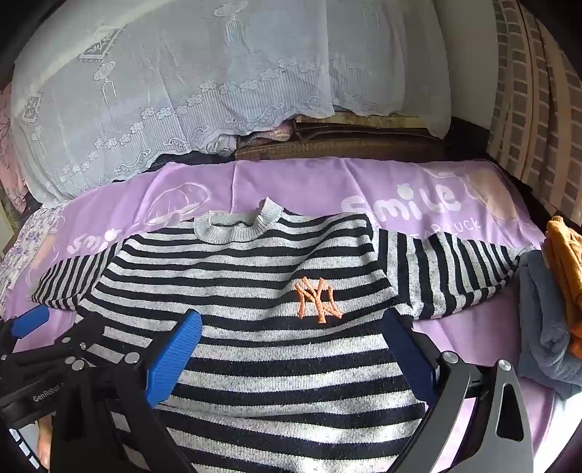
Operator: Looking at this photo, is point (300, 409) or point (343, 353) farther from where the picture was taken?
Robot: point (343, 353)
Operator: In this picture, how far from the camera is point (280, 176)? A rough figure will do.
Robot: 43 cm
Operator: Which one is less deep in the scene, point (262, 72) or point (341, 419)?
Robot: point (341, 419)
